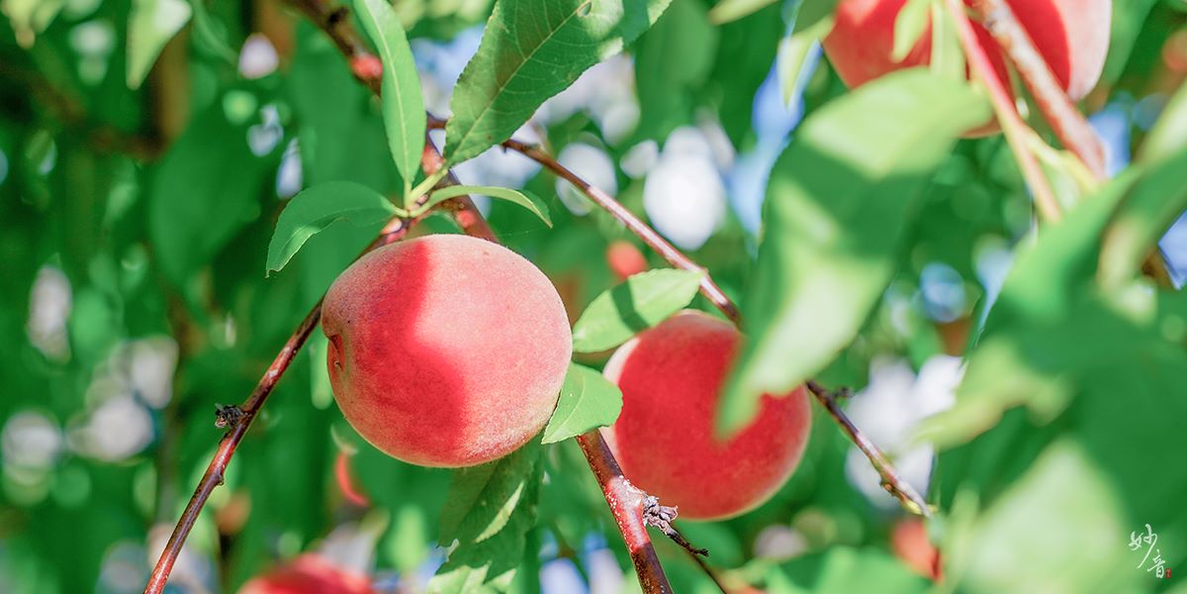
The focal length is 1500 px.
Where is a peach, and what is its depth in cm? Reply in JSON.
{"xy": [445, 349], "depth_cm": 42.3}
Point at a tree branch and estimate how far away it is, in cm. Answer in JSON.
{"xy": [732, 314], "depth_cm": 48.9}
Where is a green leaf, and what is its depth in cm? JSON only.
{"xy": [839, 226], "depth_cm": 30.7}
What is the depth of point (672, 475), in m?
0.519
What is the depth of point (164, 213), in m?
0.619
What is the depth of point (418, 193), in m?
0.462
